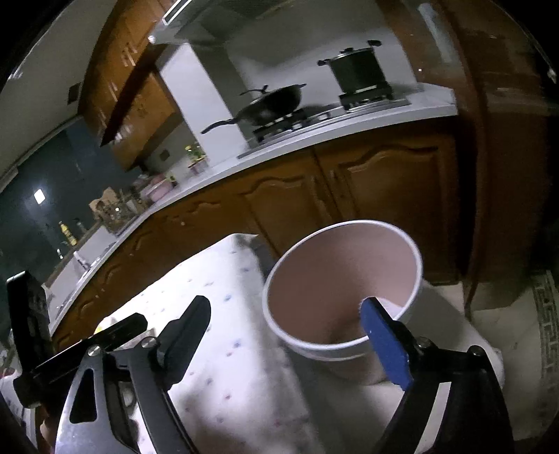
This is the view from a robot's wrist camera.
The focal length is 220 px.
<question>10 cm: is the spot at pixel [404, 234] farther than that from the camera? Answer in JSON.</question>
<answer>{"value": true}</answer>
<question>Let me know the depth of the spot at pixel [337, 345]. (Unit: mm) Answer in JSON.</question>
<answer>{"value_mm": 178}</answer>
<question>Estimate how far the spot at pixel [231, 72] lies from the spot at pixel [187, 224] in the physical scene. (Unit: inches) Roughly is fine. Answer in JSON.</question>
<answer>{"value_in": 39}</answer>
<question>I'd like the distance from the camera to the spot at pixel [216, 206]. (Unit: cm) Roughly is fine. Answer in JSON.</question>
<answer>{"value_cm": 103}</answer>
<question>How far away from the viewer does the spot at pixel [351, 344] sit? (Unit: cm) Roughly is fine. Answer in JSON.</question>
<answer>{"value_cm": 17}</answer>
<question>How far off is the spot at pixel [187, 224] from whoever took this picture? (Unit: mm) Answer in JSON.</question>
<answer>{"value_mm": 1257}</answer>
